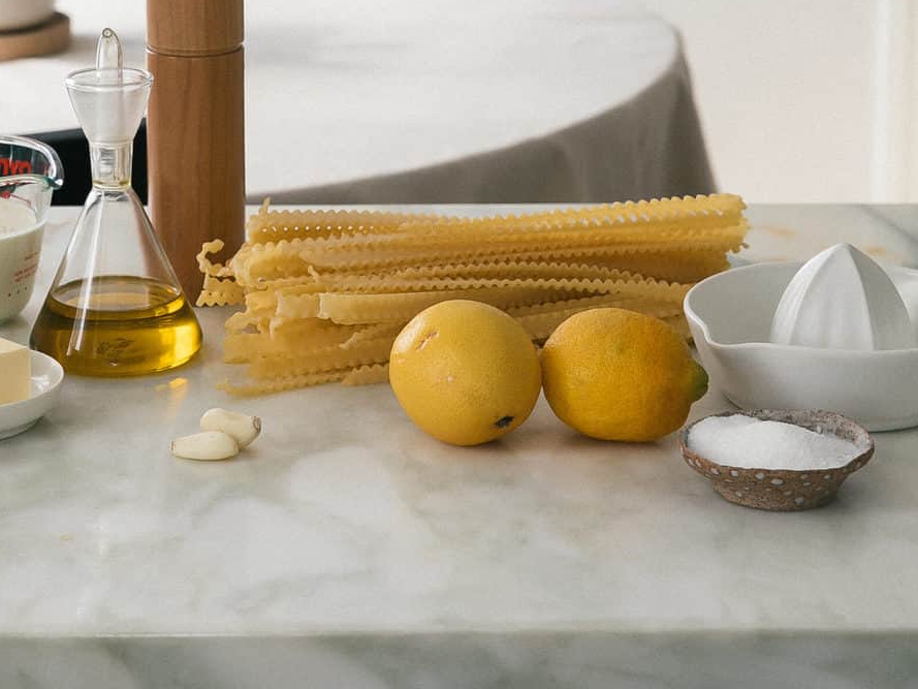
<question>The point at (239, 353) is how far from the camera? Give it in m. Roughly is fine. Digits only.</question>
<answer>1.3</answer>
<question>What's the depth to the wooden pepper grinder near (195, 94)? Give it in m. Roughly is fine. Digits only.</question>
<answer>1.3</answer>
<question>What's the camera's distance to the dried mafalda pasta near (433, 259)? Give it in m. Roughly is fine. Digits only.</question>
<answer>1.3</answer>
